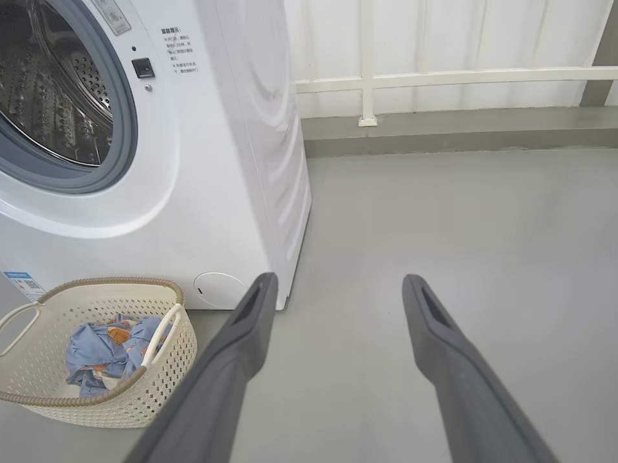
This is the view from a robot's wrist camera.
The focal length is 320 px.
[request] In terms of distance to the camera, which is greater: the spot at (400, 415) or the spot at (440, 148)? Tell me briefly.
[reply] The spot at (440, 148) is more distant.
[request] In terms of distance to the camera, which is greater: the spot at (102, 23) or the spot at (359, 29)? Tell me briefly.
[reply] The spot at (359, 29) is more distant.
[request] In terms of distance to the camera, which is greater: the spot at (311, 281) or the spot at (177, 408)? Tell me briefly.
[reply] The spot at (311, 281) is more distant.
[request] Report the depth value at the spot at (381, 140). (in inches) Tell me briefly.
[reply] Somewhere near 44 inches.
